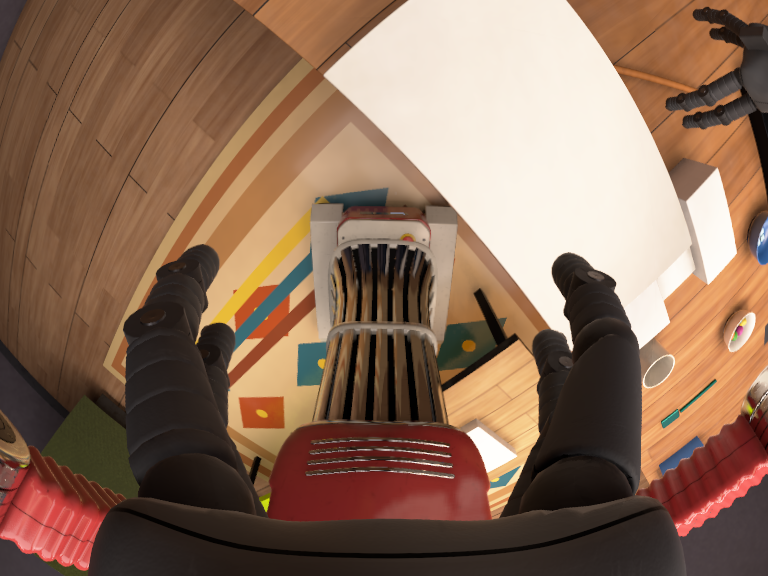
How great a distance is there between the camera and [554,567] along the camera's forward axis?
2.4 cm

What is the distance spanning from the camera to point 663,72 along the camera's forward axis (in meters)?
0.32

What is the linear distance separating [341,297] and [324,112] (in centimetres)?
62.5

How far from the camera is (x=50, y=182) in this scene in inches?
42.70

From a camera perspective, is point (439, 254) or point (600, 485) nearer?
point (600, 485)

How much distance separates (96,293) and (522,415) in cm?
204.3

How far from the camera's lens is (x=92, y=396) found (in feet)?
5.74

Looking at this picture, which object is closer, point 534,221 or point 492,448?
point 534,221

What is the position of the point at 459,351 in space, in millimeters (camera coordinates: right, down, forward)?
(330, 278, 1470)

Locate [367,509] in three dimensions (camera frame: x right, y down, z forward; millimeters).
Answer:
(-20, 273, 365)

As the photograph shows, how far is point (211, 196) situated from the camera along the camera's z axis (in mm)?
1155

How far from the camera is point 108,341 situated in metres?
1.51

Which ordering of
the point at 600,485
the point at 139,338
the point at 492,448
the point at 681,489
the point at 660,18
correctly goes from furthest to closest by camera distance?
1. the point at 492,448
2. the point at 660,18
3. the point at 681,489
4. the point at 139,338
5. the point at 600,485

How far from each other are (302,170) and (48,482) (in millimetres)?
1128

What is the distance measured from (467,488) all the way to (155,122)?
1486 mm

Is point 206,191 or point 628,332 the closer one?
point 628,332

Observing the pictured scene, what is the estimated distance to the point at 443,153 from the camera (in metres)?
0.28

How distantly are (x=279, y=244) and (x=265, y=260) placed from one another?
3.61 inches

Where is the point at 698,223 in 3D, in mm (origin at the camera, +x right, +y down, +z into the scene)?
(462, -95, 352)

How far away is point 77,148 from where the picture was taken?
1030mm

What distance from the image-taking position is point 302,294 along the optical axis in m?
1.34

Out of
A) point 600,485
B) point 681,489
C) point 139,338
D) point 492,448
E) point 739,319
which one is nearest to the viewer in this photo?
point 600,485

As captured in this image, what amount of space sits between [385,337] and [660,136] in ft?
2.14
